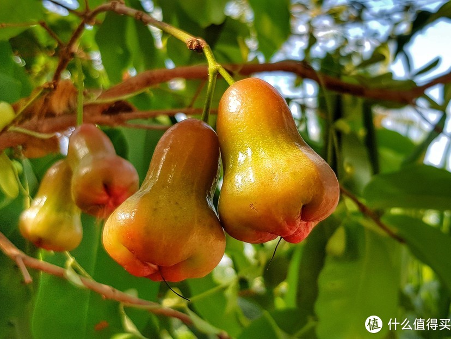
Please tell me the depth of the wax apple fruit at <172, 209> as seen from the camera. Roughly is fine. Reply in plain English.

I'd say 12 in.

is the point at <91, 173> nearer to camera compared to the ripe wax apple at <268, 168>

no

Calculate the distance from the ripe wax apple at <268, 168> to the point at <142, 211>. Roughly is fine. Reply in plain English.

It's about 2 in.

Tell me the distance from the viewpoint to the point at <142, 211>. Roughly is fine. Reply in plain English.

About 12 in.

Check: the point at <186, 157> nearer than 20 in to camera?

yes

Estimate the camera's range to the point at <187, 167>. Roughly is fine. Reply in plain English.

Around 13 in.

